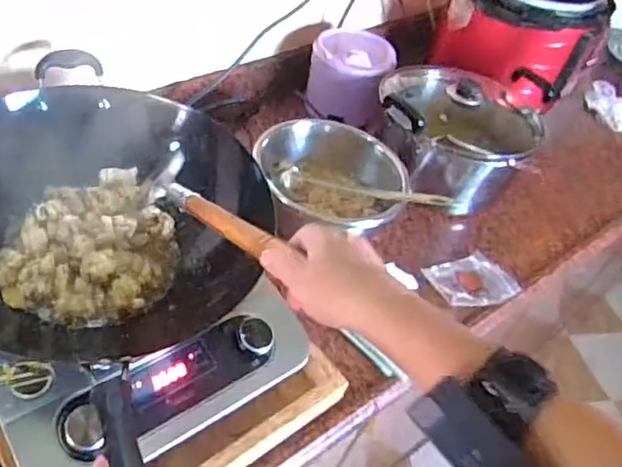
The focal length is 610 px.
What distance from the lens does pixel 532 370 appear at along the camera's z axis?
401mm

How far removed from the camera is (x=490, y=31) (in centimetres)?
124.8

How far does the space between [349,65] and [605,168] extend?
2.193ft

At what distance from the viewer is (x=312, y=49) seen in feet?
3.79

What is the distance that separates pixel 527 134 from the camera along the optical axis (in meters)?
1.15

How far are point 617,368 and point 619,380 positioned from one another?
35 mm

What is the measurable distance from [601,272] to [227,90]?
1.59m

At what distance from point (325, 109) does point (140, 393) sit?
724 mm

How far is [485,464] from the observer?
359mm

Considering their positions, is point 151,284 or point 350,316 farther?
point 151,284

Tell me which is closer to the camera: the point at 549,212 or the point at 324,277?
the point at 324,277

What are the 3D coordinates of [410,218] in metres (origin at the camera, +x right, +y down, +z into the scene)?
(0.150, -0.028, 1.042)

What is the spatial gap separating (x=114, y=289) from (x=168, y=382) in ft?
0.39

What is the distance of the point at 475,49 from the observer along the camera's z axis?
50.38 inches

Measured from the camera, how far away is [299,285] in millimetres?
460

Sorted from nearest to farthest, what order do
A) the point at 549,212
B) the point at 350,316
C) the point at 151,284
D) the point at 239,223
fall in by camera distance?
the point at 350,316 < the point at 239,223 < the point at 151,284 < the point at 549,212

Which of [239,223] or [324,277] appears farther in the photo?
[239,223]

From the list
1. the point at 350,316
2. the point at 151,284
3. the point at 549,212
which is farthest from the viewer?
the point at 549,212

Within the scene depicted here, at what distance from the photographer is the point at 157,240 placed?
29.05 inches

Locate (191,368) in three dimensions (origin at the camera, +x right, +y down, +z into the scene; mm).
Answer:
(-133, 144, 658)

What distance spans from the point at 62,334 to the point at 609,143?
51.26 inches

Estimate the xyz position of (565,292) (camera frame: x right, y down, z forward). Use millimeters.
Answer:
(795, 179, 2215)

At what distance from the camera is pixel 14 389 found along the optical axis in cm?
57.2
